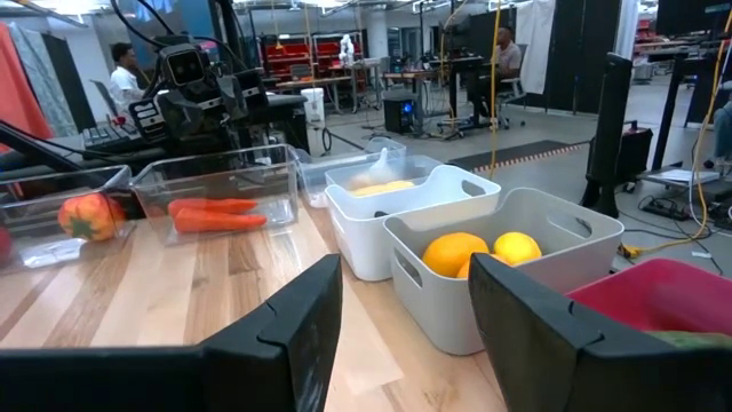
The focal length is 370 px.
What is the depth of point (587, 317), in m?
0.068
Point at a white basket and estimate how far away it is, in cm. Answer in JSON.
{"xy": [534, 213], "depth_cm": 42.7}
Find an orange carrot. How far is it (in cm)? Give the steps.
Position in the image: (195, 221)
Opposite edges: (174, 220), (265, 220)
Apparent size = 265 - 174 = 91 px
True size ≈ 13.4 cm
Distance from the camera = focal length * true size / apparent size = 370 * 13.4 / 91 = 54.5 cm
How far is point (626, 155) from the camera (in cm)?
288.5
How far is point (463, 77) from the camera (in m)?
5.090
